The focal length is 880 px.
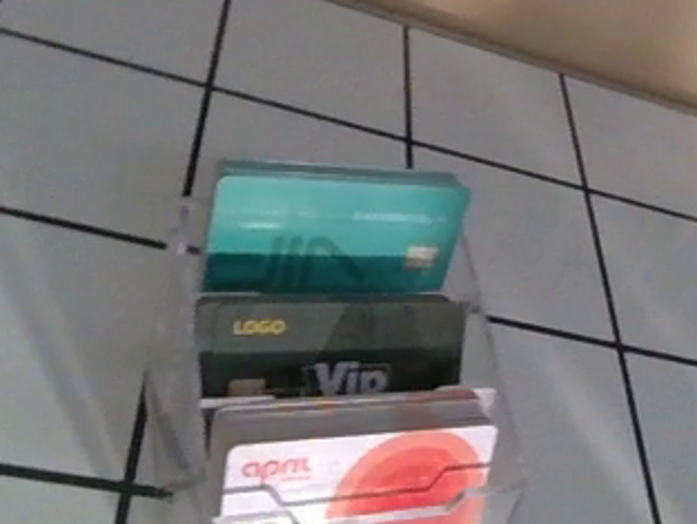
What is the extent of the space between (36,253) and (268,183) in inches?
4.15

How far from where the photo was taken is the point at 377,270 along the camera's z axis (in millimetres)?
304

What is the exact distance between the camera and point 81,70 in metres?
0.39

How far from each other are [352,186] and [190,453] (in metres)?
0.10

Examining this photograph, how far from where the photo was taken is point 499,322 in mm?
378

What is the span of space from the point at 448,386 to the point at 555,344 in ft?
0.33

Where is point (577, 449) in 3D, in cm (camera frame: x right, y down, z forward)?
(9.2, 7.5, 34.8)

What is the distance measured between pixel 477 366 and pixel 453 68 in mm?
240

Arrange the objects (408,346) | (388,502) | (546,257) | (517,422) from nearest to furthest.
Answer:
(388,502) → (408,346) → (517,422) → (546,257)

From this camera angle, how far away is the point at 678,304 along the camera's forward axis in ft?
1.39

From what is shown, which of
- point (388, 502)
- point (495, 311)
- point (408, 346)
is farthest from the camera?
point (495, 311)

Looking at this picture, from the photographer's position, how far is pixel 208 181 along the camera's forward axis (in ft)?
1.24

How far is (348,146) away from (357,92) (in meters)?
0.04

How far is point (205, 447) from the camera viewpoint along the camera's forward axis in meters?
0.25

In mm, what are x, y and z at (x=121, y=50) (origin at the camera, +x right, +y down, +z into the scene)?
(-104, -97, 410)

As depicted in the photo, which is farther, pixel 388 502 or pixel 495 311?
pixel 495 311

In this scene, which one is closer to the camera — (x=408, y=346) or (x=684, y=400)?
(x=408, y=346)

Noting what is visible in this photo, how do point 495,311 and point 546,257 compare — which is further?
point 546,257

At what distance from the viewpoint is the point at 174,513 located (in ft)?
0.87

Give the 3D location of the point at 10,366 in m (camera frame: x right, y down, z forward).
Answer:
(-0.111, 0.034, 0.297)

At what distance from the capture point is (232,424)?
0.812 feet

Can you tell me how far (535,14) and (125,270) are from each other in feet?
1.05

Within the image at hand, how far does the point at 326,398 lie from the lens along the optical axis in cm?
26.3
